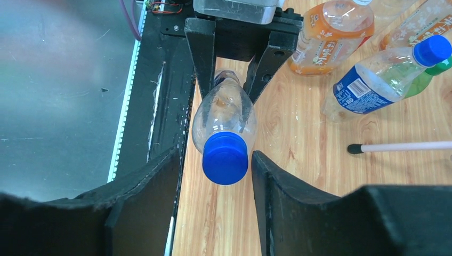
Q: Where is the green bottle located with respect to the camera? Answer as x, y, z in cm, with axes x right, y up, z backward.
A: [31.7, 6.5, -36.5]
